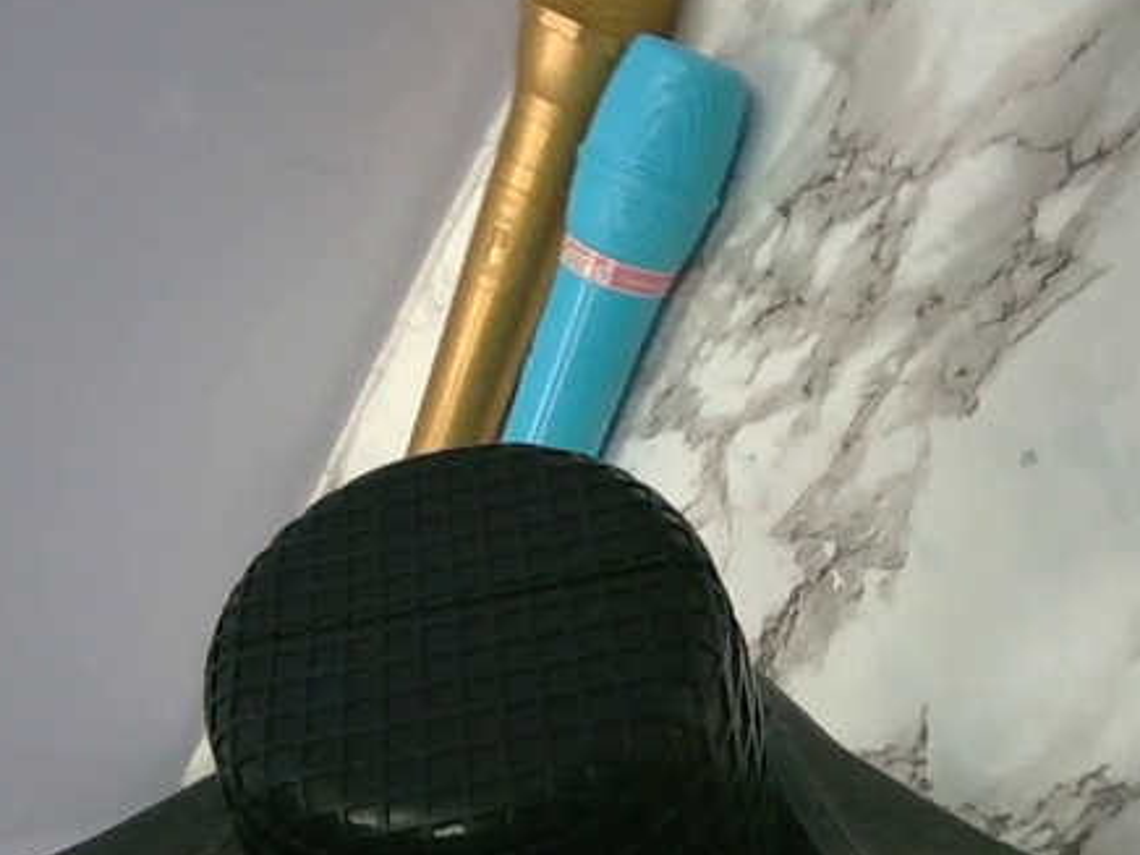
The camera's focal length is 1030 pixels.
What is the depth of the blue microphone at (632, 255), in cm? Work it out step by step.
Actual size: about 3.6 cm
Endpoints: (567, 234), (679, 270)
Apparent size = sqrt((679 - 567)^2 + (270 - 234)^2) = 118 px
Distance from the camera = focal length * actual size / apparent size = 1030 * 3.6 / 118 = 31.4 cm
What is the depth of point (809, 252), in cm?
30.3
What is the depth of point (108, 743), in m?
0.644
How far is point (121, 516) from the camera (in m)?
0.498
